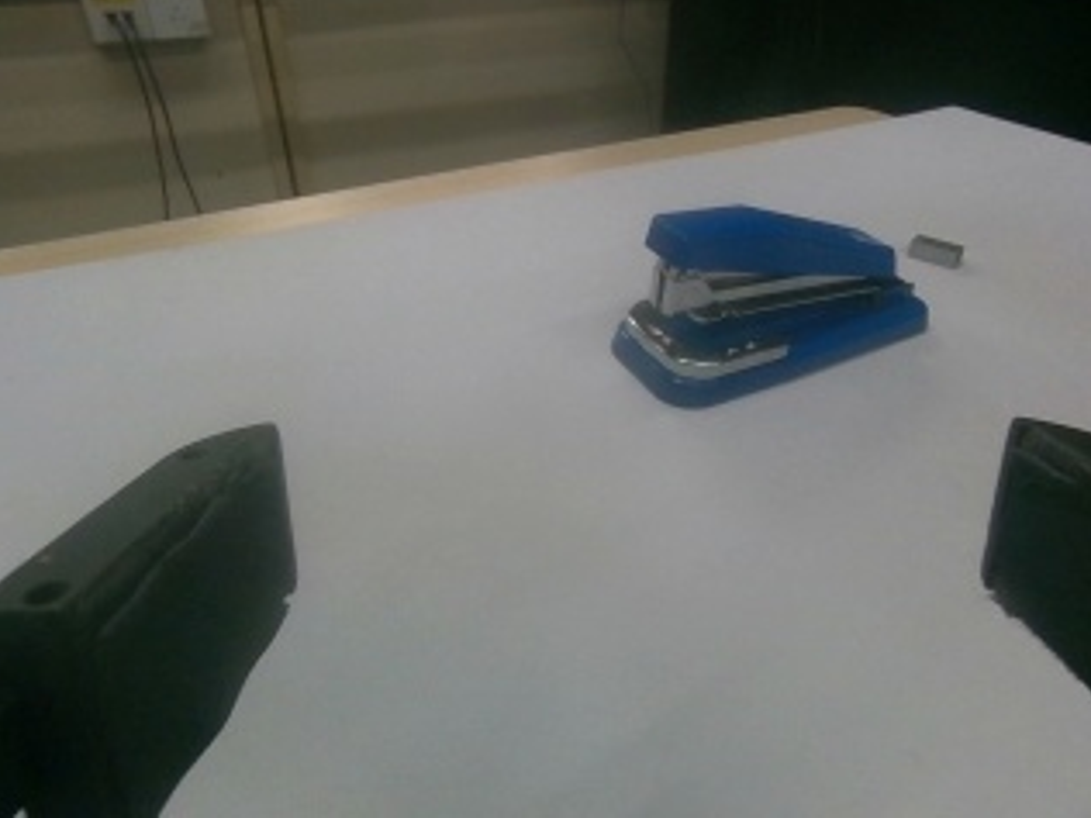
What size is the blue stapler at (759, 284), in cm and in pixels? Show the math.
Physical size ≈ 11.3 cm
Edges: (617, 332), (883, 244)
Size in pixels = √((883 - 617)² + (332 - 244)²) = 280 px
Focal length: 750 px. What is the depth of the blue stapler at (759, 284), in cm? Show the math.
Distance from the camera = focal length × physical size / size in pixels = 750 × 11.3 / 280 = 30.3 cm
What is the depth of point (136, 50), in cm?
120.3
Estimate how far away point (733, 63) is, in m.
1.391
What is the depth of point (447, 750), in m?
0.169
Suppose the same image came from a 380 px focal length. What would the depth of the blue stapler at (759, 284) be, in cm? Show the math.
Distance from the camera = focal length × physical size / size in pixels = 380 × 11.3 / 280 = 15.3 cm
